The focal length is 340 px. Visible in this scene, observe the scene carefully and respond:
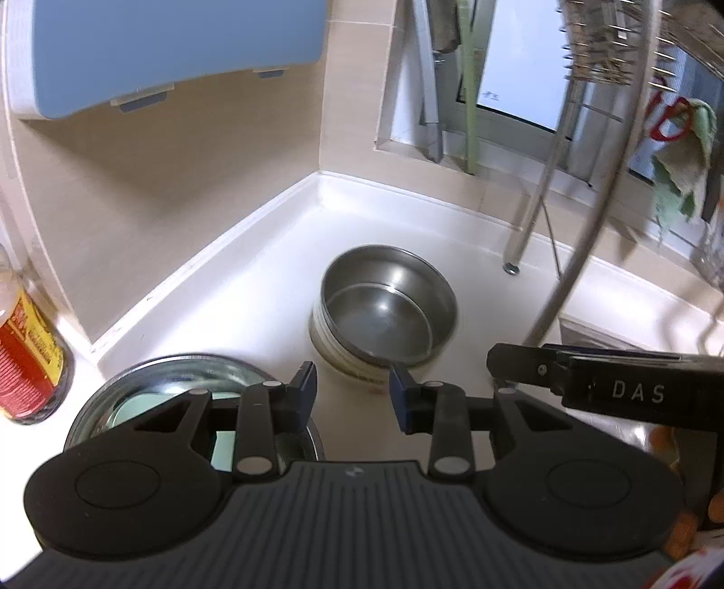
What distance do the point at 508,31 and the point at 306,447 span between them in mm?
712

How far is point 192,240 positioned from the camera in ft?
1.122

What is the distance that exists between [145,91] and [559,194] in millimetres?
616

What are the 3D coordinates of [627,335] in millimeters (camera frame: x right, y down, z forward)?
(462, 79, 436)

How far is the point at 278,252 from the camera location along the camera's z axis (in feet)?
1.566

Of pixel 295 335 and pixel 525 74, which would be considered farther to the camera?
pixel 525 74

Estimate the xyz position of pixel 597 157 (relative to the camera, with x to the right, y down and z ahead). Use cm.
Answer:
(42.9, -23.1, 45.7)

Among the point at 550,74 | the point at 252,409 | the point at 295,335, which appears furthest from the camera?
the point at 550,74

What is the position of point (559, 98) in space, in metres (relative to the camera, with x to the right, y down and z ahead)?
(0.393, -0.363, 0.492)

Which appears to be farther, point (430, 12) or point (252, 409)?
point (430, 12)

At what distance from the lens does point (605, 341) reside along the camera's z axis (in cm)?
43.3

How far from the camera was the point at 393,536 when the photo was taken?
0.140 ft

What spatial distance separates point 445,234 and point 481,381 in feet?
0.948

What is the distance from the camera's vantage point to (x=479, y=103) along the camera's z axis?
0.559 m

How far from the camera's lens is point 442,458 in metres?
0.063

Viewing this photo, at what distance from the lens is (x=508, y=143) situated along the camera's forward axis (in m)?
0.560

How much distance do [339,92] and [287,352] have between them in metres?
0.411

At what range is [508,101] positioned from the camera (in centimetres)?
53.5

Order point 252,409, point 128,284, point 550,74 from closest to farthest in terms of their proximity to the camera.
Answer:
point 252,409 → point 128,284 → point 550,74

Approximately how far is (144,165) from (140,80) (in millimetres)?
120

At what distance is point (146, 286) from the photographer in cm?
29.3

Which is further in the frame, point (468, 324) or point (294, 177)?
point (294, 177)

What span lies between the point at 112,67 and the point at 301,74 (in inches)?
14.14
